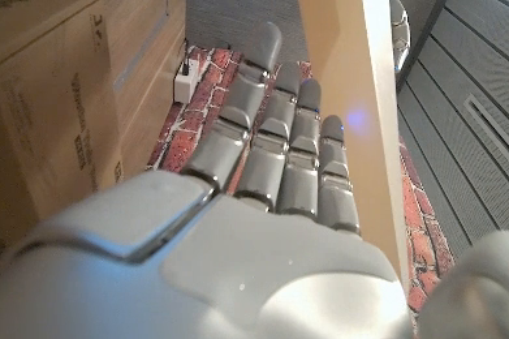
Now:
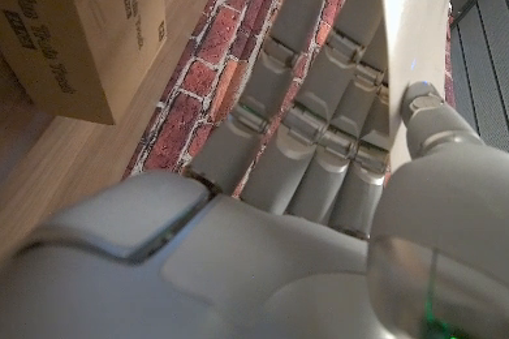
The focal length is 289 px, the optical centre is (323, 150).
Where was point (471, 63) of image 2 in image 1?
[417, 130]
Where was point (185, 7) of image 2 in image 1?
[140, 139]
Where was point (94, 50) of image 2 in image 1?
[42, 213]
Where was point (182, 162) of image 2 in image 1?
hidden
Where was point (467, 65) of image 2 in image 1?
[415, 134]
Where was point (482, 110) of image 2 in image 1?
[441, 172]
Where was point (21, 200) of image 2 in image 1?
out of view
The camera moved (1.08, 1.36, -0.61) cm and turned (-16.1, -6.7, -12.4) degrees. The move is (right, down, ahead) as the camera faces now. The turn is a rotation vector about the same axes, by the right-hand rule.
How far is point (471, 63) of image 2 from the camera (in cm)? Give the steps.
In image 1: (417, 130)
Lens distortion: small, but non-square pixels can throw off triangulation
Depth by eye: about 183.5 cm
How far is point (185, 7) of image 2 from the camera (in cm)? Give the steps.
In image 1: (140, 139)
Lens distortion: small, but non-square pixels can throw off triangulation
Depth by eye: about 63.2 cm
